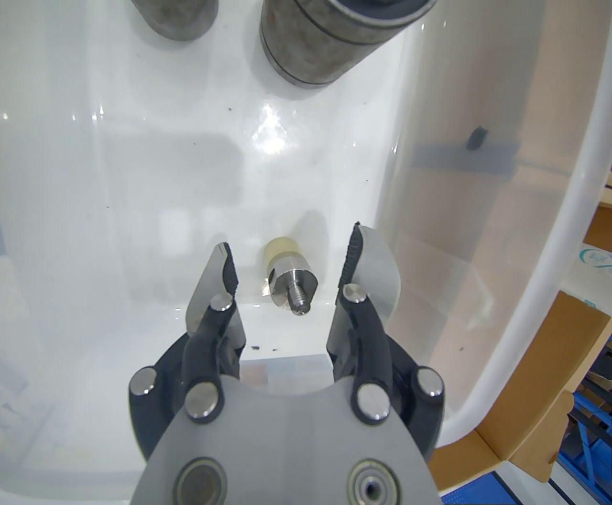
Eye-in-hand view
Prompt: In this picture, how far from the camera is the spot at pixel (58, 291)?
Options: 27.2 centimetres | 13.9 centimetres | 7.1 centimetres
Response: 13.9 centimetres

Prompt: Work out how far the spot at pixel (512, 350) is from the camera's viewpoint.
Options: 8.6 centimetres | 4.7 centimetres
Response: 8.6 centimetres

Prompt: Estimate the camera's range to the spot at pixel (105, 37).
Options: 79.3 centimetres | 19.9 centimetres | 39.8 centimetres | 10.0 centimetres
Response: 10.0 centimetres

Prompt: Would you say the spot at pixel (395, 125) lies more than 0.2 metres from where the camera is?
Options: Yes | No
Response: No

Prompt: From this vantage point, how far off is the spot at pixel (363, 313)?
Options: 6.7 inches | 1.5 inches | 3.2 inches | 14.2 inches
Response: 3.2 inches

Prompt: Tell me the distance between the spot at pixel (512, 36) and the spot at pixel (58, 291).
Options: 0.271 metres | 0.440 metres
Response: 0.271 metres

